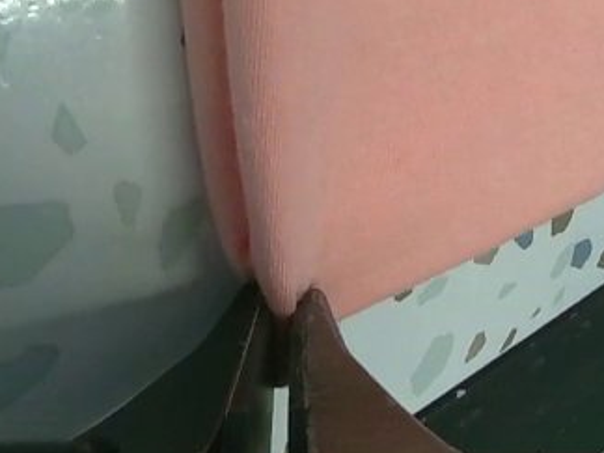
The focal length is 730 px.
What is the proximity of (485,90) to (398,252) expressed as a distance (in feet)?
0.13

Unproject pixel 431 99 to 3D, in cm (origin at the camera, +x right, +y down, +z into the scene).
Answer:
(2.6, -2.5, 14.3)

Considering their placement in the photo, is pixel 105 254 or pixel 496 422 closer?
pixel 105 254

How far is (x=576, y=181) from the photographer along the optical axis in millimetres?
195

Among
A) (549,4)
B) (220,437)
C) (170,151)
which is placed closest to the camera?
(220,437)

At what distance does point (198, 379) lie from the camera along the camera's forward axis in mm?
95

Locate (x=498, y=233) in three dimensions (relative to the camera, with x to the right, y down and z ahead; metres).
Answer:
(0.049, 0.002, 0.181)

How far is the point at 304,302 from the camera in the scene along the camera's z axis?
13.0 centimetres

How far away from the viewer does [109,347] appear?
13.3 centimetres

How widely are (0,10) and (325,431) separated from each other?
0.222ft

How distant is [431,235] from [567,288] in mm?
121

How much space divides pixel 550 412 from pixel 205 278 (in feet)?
0.67

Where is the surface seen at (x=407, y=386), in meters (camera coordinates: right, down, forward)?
(0.031, 0.046, 0.213)

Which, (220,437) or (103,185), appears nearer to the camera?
(220,437)

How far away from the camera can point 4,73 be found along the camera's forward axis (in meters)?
0.10

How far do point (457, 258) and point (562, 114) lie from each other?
4.4cm

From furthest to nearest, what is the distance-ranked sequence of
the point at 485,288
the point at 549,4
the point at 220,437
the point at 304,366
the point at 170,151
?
the point at 485,288 > the point at 549,4 > the point at 170,151 > the point at 304,366 > the point at 220,437

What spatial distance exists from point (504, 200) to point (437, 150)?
0.03 metres

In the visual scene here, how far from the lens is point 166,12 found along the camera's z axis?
111 mm

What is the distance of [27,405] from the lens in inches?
4.99

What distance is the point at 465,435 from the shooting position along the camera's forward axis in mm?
249

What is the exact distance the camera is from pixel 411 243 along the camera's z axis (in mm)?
159
